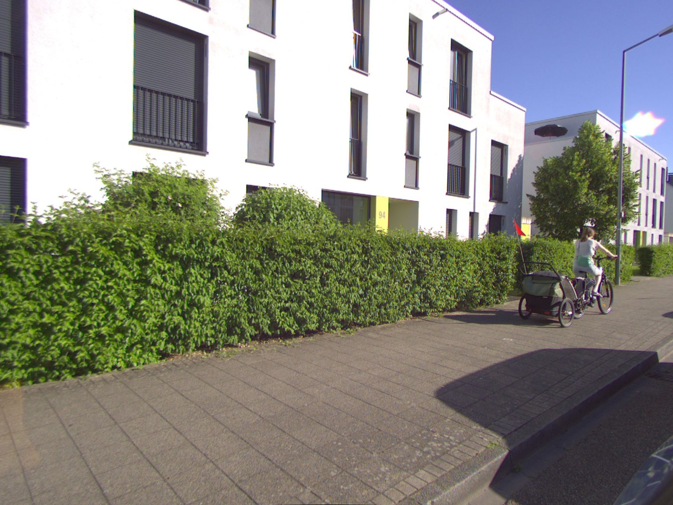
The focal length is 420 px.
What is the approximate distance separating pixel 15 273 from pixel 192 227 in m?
1.78

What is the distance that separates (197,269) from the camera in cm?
478

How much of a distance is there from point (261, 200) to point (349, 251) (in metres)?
1.65

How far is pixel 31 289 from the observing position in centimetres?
375

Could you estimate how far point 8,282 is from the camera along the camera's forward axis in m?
3.59

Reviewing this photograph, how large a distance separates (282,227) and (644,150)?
35.6 m

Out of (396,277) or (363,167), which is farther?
(363,167)

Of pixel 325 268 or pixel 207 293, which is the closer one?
pixel 207 293

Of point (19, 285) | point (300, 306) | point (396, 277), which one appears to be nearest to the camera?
point (19, 285)

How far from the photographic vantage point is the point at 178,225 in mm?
5261

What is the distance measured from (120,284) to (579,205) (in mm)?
17246

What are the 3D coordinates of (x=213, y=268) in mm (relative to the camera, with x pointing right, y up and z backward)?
(-1466, -187, -4930)

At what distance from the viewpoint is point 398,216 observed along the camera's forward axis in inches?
555

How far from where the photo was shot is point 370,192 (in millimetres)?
11861

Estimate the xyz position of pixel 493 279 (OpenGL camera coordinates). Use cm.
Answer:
(350, -58, -938)

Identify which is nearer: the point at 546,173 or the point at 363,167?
the point at 363,167

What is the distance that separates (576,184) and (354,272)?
44.7ft

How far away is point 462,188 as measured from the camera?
603 inches

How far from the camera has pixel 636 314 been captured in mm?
8752

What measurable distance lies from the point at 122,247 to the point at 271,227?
2002mm

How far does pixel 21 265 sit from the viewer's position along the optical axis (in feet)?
12.0

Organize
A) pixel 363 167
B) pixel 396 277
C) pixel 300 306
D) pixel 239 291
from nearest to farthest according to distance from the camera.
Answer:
pixel 239 291 → pixel 300 306 → pixel 396 277 → pixel 363 167

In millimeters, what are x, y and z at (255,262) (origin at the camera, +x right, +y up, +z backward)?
(-1032, -125, -5261)
